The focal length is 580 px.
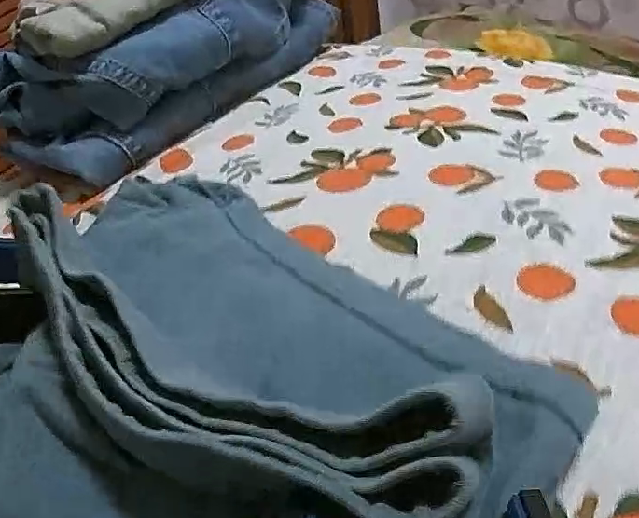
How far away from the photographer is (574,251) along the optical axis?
21.0 cm

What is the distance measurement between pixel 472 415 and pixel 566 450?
0.04 meters

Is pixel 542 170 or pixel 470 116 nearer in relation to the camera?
pixel 542 170

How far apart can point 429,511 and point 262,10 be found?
0.36m

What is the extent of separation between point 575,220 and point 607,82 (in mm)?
179

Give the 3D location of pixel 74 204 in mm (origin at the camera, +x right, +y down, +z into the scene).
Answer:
(-151, -38, 336)

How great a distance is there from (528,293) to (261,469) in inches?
4.65

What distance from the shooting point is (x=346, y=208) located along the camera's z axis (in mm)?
261

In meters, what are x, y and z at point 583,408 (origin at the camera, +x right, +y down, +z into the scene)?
(0.074, 0.041, 0.148)

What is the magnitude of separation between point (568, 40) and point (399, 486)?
4.672 feet

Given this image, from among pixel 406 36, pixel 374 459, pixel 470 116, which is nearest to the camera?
pixel 374 459

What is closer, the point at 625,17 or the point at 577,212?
the point at 577,212

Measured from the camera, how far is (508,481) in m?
0.13

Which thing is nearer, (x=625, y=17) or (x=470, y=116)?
(x=470, y=116)

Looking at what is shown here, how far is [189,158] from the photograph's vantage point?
0.34 m

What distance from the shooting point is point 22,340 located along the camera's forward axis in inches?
6.98

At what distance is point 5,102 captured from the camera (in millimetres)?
352

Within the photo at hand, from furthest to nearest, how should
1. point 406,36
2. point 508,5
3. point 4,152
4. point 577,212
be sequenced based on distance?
point 508,5
point 406,36
point 4,152
point 577,212

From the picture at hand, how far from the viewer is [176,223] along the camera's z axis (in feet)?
0.83

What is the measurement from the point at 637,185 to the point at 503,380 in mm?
147

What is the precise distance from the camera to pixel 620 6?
1.71 metres

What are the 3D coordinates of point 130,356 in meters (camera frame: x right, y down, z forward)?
(-0.055, 0.026, 0.159)

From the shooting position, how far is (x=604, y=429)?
14.4cm
